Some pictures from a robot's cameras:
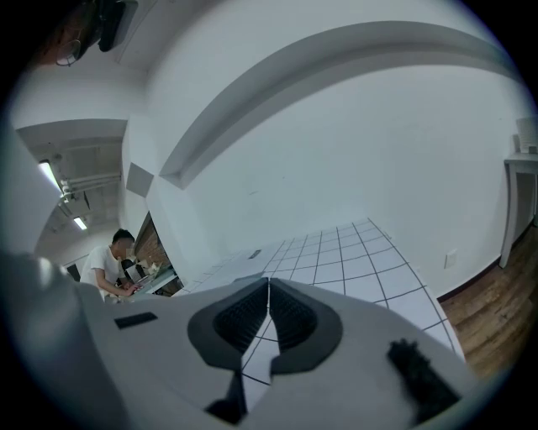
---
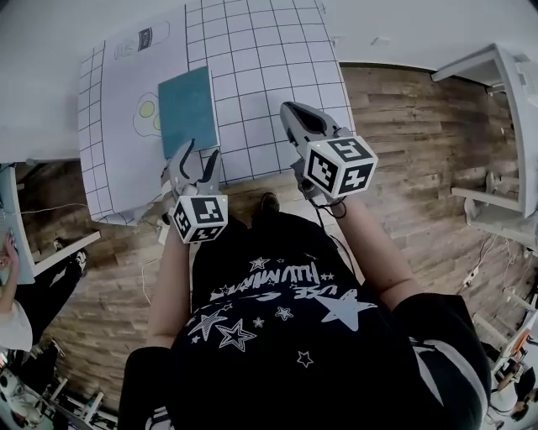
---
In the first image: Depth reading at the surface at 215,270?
Its depth is about 57 cm.

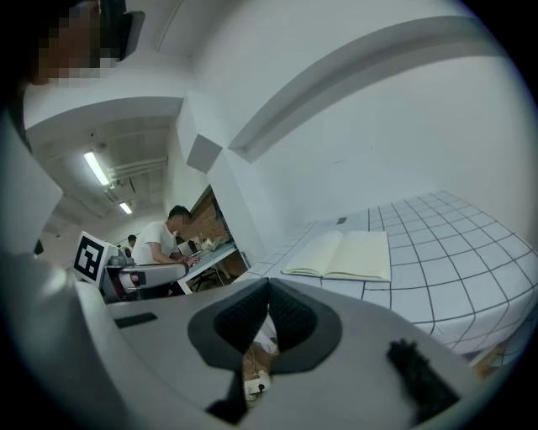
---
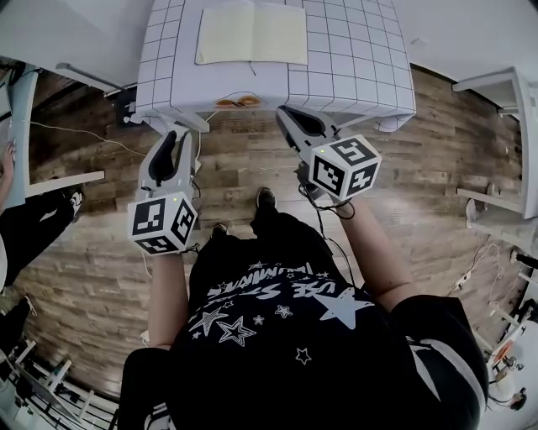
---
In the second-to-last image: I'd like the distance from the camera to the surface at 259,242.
Its depth is about 89 cm.

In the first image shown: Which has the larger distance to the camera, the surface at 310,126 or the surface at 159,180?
The surface at 159,180, by depth.

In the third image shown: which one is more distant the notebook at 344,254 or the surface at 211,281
That would be the surface at 211,281.

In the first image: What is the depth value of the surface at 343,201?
Around 47 cm.

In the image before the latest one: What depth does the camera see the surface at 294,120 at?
Estimated at 62 cm.

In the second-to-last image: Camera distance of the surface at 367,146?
46 cm.

